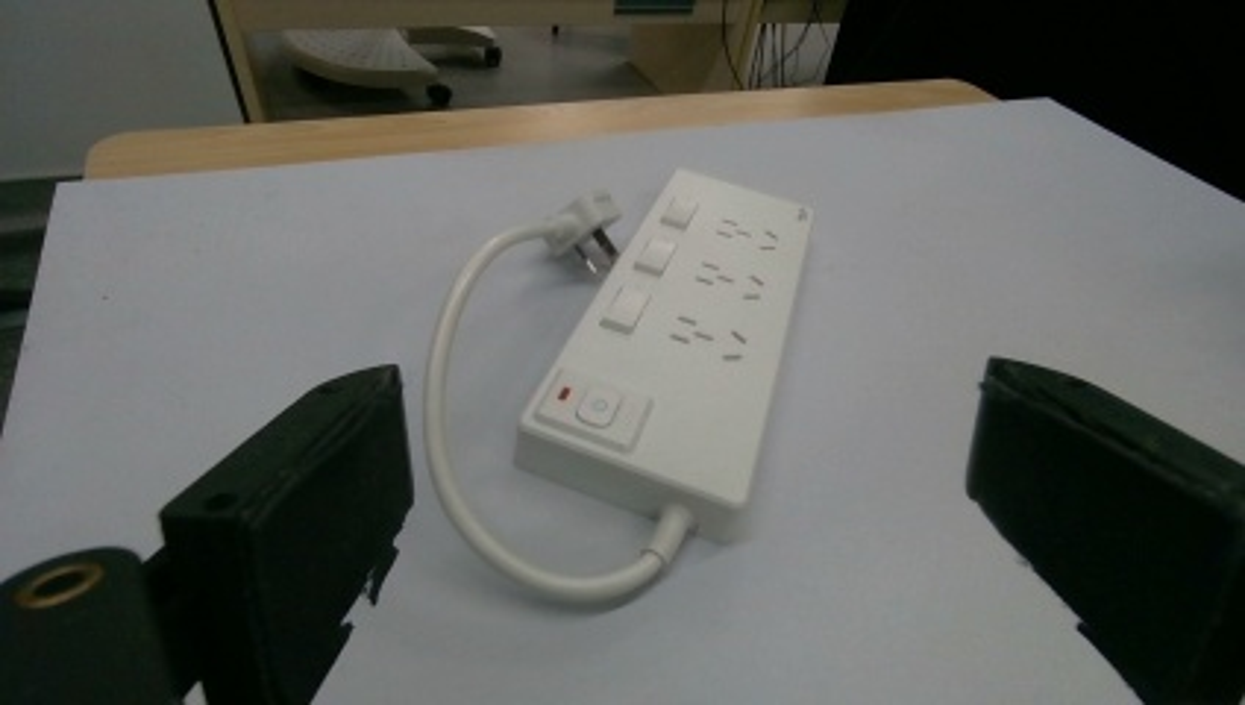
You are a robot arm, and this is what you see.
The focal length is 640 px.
Please work out how wide the power strip is. Answer in centimeters. A rough figure will do.
8 cm
How far does the camera sit from the plug? Answer in centimeters. A rough figure will do.
31 cm
